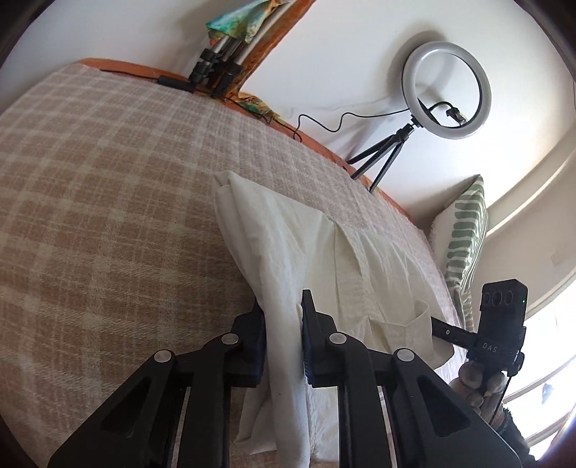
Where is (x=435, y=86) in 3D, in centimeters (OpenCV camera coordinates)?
(36.9, -36.8, 33.9)

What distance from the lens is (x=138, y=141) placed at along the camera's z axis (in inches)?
6.36

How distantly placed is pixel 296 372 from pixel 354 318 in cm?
10.3

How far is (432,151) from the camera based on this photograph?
0.53 meters

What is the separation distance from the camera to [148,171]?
0.507ft

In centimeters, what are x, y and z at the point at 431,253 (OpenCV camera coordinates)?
(56.1, 5.9, 69.8)

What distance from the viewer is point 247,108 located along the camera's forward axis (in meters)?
0.33

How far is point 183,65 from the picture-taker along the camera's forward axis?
27.1cm

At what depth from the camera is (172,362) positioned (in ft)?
0.20

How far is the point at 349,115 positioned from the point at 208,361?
50.8cm

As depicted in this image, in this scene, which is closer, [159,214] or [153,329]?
[153,329]

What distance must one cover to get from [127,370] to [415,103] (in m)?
0.58

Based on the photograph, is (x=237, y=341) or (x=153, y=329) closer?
(x=237, y=341)

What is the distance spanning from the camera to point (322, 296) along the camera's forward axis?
16.4 centimetres

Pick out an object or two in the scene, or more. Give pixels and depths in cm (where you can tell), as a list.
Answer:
- ring light (446, 90)
- plaid blanket (108, 216): 11.6 cm
- white shirt (288, 248)

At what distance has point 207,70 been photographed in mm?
258

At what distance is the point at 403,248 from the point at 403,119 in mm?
322

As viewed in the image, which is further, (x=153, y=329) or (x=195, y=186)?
(x=195, y=186)
